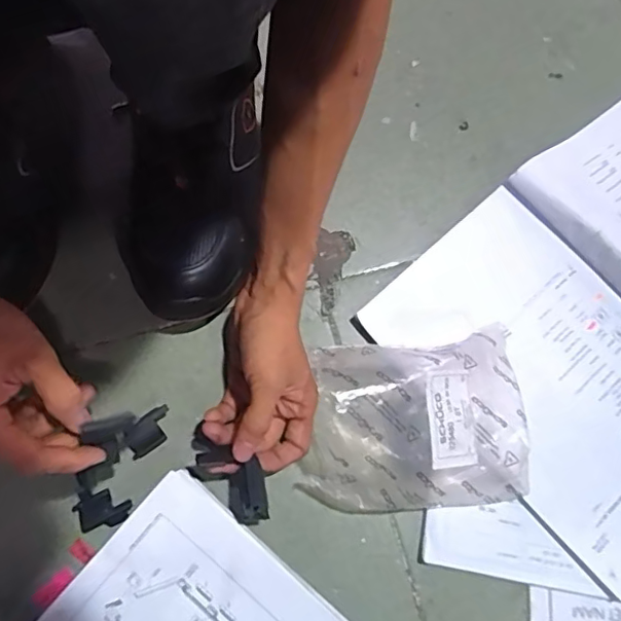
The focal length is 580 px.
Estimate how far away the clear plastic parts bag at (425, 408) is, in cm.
43.2
